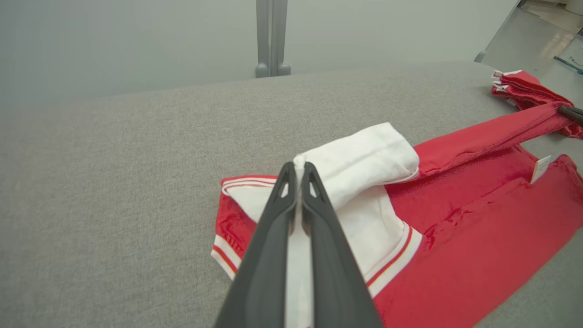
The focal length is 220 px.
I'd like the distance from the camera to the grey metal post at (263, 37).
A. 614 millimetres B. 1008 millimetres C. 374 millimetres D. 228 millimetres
A
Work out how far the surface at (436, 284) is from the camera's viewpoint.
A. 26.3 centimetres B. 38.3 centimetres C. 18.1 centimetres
C
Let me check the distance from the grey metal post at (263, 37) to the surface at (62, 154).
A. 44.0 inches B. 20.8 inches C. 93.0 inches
B
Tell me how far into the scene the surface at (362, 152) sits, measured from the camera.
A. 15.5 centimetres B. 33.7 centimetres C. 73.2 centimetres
A
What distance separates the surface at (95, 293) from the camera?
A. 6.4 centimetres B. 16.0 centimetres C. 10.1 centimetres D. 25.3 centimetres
B
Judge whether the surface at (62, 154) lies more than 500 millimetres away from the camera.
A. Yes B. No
B
